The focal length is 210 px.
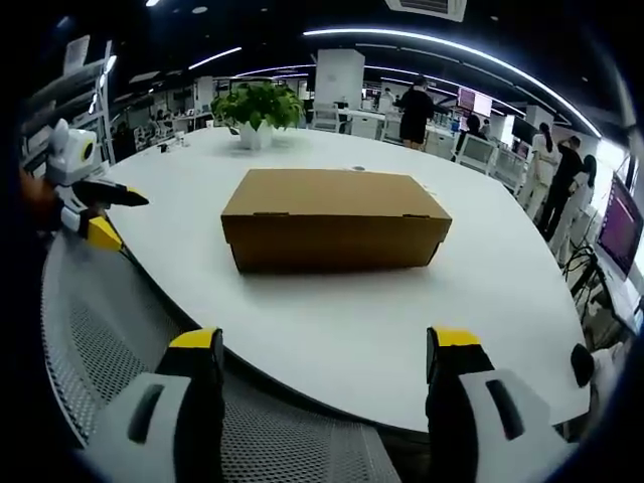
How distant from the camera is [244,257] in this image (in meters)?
0.268

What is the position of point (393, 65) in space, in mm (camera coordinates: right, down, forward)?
(1990, -4834, 4236)

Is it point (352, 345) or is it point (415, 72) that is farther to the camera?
point (415, 72)

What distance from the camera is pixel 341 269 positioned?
29.8 cm

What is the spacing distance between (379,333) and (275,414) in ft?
0.471

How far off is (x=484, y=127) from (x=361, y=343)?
3054mm

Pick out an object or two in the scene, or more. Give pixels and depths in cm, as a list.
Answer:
- potted plant (256, 106): 65.1 cm
- shoe box (335, 219): 24.1 cm

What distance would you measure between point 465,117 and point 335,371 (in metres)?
3.733

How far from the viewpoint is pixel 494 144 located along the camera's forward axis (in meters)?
1.715

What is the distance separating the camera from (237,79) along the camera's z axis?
4932mm

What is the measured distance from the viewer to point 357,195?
0.281 metres

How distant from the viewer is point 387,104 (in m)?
4.571

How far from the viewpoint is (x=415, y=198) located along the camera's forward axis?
0.944ft

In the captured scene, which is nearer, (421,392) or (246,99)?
(421,392)

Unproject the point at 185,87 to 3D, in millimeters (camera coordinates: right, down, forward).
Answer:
(-4208, -4635, 4208)

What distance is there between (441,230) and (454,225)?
20.2 centimetres

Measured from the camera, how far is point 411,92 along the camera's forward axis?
83.91 inches

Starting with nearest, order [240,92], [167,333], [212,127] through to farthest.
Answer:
1. [167,333]
2. [240,92]
3. [212,127]
